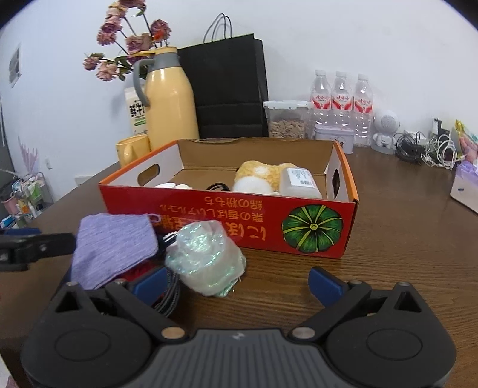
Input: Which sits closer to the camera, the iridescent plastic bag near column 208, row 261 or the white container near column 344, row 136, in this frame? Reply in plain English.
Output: The closer one is the iridescent plastic bag.
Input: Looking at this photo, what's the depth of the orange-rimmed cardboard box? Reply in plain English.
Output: I'd say 8.5 in.
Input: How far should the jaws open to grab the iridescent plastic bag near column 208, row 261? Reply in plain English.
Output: Approximately 2.6 in.
